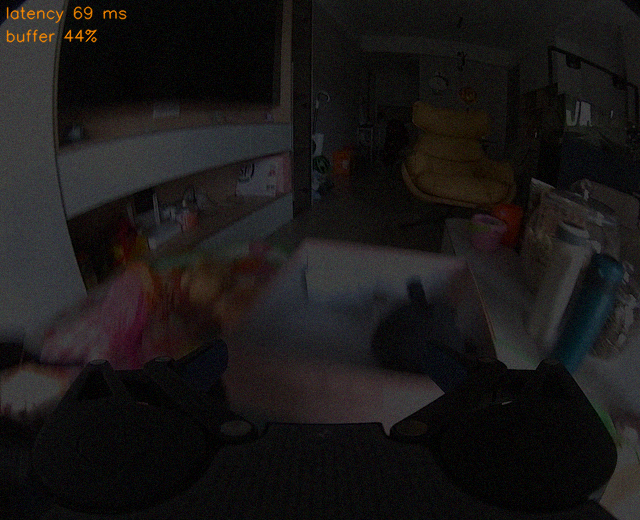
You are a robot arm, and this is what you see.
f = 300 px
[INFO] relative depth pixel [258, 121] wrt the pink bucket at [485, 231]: 1.1 meters
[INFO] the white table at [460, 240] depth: 0.9 meters
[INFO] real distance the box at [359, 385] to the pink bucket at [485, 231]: 0.8 meters
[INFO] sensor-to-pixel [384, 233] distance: 2.1 meters
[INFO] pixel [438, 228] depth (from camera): 2.2 meters
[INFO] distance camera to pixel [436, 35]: 3.6 meters
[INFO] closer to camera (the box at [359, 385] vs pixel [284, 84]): The box at [359, 385]
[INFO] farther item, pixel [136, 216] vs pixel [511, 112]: Pixel [511, 112]
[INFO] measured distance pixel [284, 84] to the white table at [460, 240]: 1.7 meters
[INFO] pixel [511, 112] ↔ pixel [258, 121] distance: 4.4 meters
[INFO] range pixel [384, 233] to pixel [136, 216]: 1.6 meters
